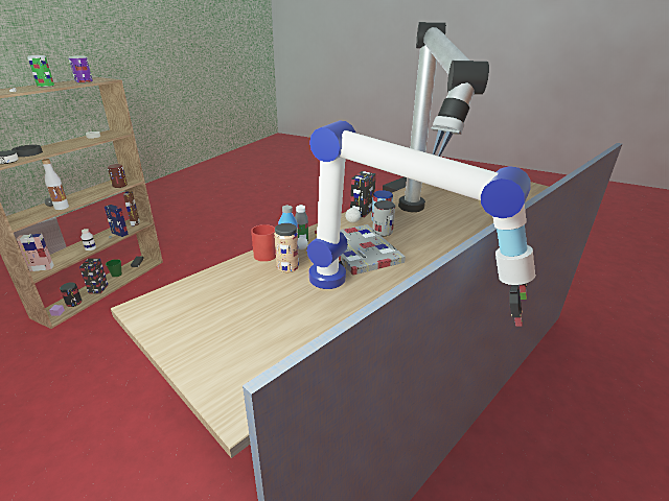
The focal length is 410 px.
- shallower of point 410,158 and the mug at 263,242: point 410,158
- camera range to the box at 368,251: 1.31 meters
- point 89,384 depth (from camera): 1.69 meters
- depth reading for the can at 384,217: 1.41 meters
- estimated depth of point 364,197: 1.54 meters
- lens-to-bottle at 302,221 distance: 1.34 meters
